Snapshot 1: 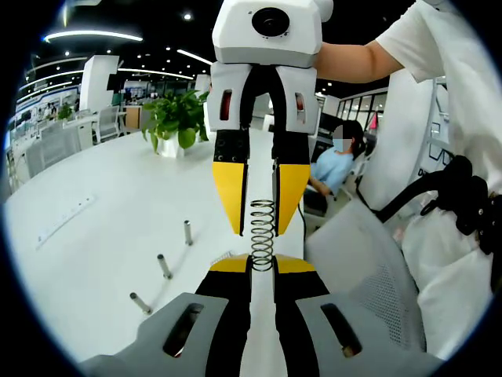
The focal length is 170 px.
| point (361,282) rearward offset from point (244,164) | 3.9 inches. |
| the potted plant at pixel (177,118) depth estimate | 21.1 inches. |
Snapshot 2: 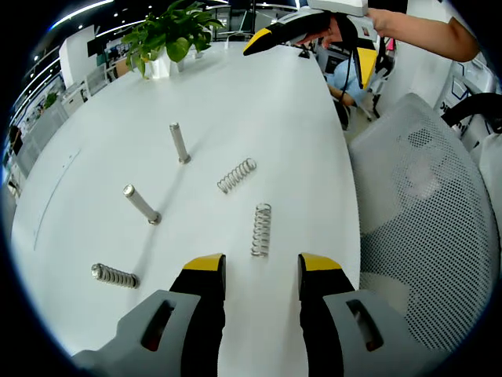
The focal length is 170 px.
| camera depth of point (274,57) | 26.1 inches. |
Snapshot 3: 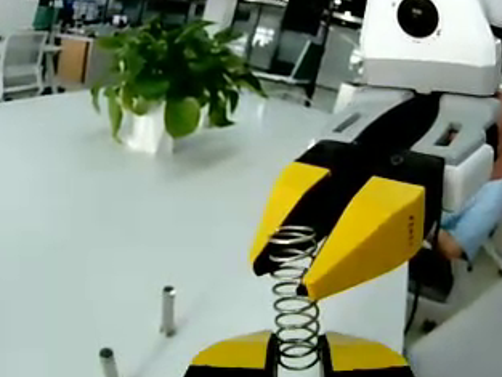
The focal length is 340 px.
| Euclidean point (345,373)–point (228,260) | 14.4 inches. |
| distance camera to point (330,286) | 3.8 inches. |
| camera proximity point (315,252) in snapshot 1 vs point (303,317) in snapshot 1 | Point (303,317) in snapshot 1. |
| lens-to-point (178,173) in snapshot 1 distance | 21.2 inches. |
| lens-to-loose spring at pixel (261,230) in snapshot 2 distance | 6.2 inches. |
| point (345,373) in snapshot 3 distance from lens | 3.1 inches. |
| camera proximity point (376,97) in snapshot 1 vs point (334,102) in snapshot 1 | Point (376,97) in snapshot 1. |
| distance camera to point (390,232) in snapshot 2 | 6.1 inches. |
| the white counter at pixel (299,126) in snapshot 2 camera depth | 10.7 inches. |
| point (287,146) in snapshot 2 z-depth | 9.3 inches. |
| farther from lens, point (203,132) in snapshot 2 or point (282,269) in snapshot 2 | Point (203,132) in snapshot 2. |
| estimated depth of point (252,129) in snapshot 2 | 10.0 inches. |
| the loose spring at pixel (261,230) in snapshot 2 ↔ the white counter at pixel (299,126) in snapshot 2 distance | 7.7 inches. |
